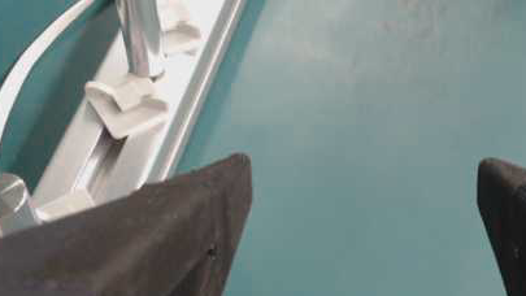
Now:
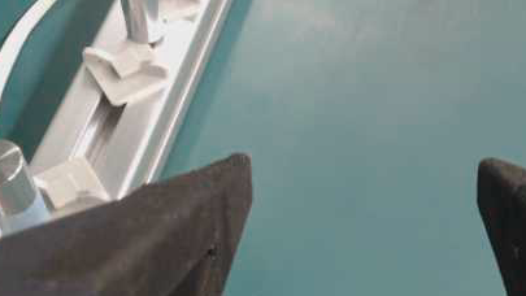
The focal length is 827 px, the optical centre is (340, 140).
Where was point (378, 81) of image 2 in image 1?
[377, 113]
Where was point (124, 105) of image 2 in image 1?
[125, 138]
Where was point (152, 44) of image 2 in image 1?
[153, 78]
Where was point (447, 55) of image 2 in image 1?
[445, 86]
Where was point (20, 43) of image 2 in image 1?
[20, 82]
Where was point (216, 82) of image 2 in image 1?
[216, 115]
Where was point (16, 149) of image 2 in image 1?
[19, 182]
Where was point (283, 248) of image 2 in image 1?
[284, 280]
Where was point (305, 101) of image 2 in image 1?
[305, 134]
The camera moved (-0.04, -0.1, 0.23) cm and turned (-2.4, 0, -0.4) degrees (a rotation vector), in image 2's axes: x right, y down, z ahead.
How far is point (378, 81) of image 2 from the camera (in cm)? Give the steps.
Match in image 1: (377, 113)
Lens distortion: small
With the camera's turn undone = (377, 113) rotated by (2.4, 0, 0.4) degrees = (377, 79)
Shift in y = 79 − 81 = -2 px, too small to triangulate
Depth by eye ≈ 30.8 cm
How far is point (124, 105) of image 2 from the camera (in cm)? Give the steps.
Match in image 1: (125, 138)
Lens distortion: small
With the camera's turn undone = (125, 138) rotated by (2.4, 0, 0.4) degrees = (125, 102)
Shift in y = 102 − 105 = -3 px, too small to triangulate
Depth by eye ≈ 25.9 cm
